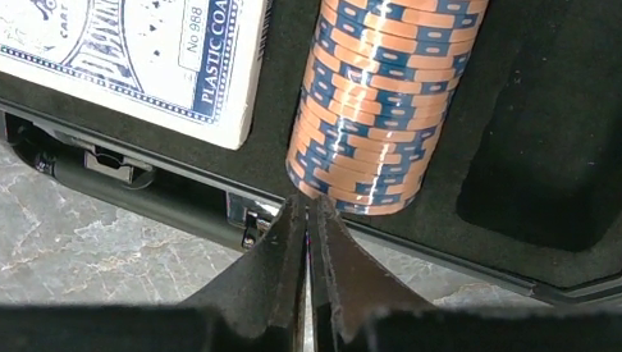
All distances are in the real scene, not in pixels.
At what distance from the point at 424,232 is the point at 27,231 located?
227 mm

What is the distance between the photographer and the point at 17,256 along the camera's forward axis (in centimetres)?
31.0

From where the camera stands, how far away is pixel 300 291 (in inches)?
3.79

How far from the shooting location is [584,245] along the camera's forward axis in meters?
0.16

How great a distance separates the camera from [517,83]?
16.0cm

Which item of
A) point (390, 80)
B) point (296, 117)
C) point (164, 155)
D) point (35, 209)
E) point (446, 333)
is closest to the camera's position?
point (446, 333)

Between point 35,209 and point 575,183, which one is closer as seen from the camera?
point 575,183

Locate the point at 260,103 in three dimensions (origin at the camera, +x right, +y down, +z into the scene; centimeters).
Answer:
(-1.5, -2.1, 15.9)

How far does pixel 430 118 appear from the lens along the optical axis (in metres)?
0.14

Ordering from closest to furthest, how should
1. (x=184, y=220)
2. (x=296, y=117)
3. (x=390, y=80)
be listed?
(x=390, y=80) < (x=296, y=117) < (x=184, y=220)

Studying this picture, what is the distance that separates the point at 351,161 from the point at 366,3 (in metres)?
0.04

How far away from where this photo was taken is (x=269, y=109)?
0.16 m

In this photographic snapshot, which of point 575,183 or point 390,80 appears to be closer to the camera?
point 390,80

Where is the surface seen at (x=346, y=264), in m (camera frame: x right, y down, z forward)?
(0.006, 0.015, 0.096)

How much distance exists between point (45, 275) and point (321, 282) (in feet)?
0.89

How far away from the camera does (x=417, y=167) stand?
0.485 feet

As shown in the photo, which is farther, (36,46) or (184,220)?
(184,220)

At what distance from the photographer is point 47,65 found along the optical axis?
0.545 ft

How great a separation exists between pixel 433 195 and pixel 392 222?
1.6 cm

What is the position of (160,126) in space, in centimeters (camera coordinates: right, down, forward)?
(-4.6, -1.6, 17.0)

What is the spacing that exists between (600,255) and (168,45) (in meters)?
0.14

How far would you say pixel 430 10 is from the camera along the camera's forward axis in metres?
0.12

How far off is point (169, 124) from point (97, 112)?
0.03m
